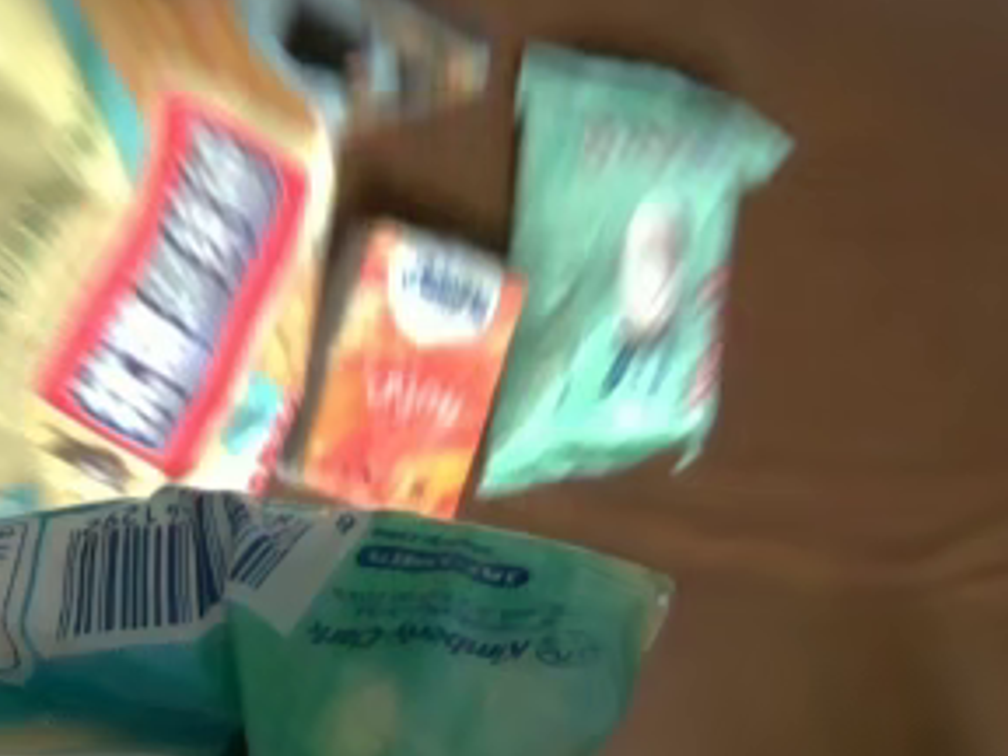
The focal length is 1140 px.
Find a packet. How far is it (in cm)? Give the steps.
Pixel: (645, 159)
Edge pixels: (620, 466), (658, 69)
Span in pixels = √((658 − 620)² + (466 − 69)²) = 399 px
Physical span ≈ 12.1 cm
Depth = focal length × physical span / span in pixels = 1140 × 12.1 / 399 = 34.6 cm
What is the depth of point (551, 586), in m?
0.09
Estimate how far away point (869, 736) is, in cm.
46.3
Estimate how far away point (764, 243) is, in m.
0.39
